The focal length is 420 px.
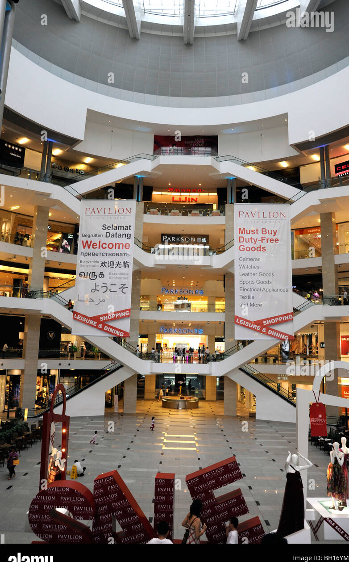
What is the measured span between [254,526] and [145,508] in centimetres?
355

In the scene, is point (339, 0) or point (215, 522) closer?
point (215, 522)

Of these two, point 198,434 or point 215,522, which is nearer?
point 215,522

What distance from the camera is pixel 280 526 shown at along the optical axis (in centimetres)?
762

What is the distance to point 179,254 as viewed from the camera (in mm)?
24224

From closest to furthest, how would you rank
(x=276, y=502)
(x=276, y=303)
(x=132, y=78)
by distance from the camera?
1. (x=276, y=502)
2. (x=276, y=303)
3. (x=132, y=78)

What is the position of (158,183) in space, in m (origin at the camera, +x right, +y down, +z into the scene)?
(-1.14, -6.78, 28.94)

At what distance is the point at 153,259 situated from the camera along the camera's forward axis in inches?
960

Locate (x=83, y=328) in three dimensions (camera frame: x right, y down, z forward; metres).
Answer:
(-3.04, 1.57, 13.96)

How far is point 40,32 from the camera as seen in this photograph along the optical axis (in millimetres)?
23350

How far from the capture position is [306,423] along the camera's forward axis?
10.1m

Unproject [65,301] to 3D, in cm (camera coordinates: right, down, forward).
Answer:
(-567, 107, 2172)

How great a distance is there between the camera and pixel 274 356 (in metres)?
23.5

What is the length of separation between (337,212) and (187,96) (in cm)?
1238

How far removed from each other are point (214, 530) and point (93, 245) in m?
8.89

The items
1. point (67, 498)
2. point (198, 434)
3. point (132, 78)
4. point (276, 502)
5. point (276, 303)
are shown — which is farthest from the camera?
point (132, 78)

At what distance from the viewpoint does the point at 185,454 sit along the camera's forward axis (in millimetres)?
15555

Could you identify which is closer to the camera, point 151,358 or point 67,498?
point 67,498

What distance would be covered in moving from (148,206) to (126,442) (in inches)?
632

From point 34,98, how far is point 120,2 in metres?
9.06

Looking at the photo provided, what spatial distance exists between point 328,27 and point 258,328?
20078 millimetres

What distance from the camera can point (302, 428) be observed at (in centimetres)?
1005

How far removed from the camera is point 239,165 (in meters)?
25.3
